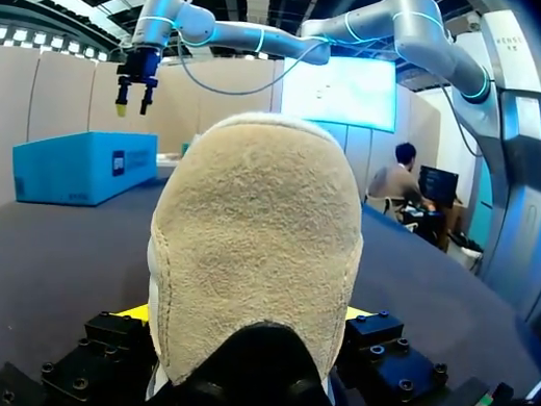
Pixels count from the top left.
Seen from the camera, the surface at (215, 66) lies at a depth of 2.11 m.
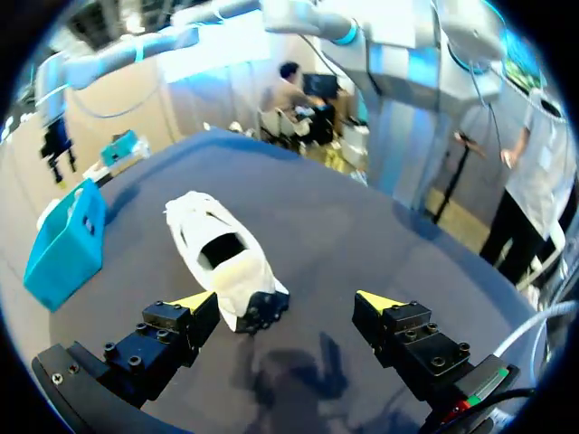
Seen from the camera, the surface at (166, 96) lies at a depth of 1.46 m.
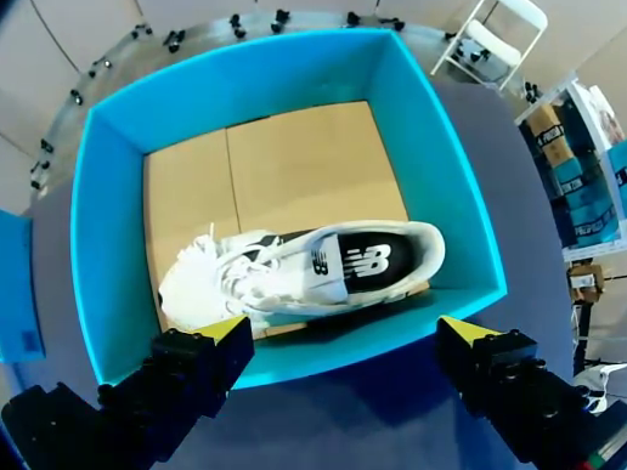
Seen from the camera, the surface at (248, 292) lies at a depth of 0.20 m.
